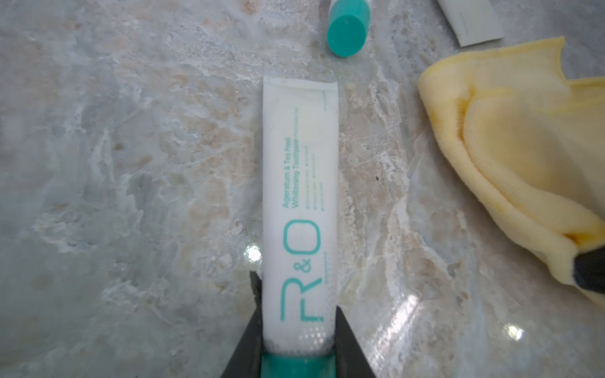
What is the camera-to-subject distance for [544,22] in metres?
0.203

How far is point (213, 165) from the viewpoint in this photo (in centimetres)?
12.8

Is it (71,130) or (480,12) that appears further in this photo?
(480,12)

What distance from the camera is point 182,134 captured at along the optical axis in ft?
0.432

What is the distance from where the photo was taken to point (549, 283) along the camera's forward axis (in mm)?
133

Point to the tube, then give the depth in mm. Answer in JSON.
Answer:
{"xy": [300, 196], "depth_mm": 94}

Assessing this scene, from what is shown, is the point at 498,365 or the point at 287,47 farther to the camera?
the point at 287,47

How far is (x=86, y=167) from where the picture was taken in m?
0.120

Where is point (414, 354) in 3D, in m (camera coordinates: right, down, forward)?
(0.058, 0.080, 0.113)

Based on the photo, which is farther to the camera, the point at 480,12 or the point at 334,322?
the point at 480,12

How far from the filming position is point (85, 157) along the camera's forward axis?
12.1cm

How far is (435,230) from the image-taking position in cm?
13.3

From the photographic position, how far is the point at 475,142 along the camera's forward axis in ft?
0.441

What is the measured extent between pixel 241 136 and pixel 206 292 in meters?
0.084

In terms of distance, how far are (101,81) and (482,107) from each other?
0.778 ft

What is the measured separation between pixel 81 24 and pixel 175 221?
5.78 inches

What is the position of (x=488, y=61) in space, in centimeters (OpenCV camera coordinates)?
(13.2, -8.5, 15.6)

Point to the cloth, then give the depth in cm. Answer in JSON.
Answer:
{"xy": [514, 146], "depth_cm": 13.4}

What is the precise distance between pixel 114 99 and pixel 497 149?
237 millimetres
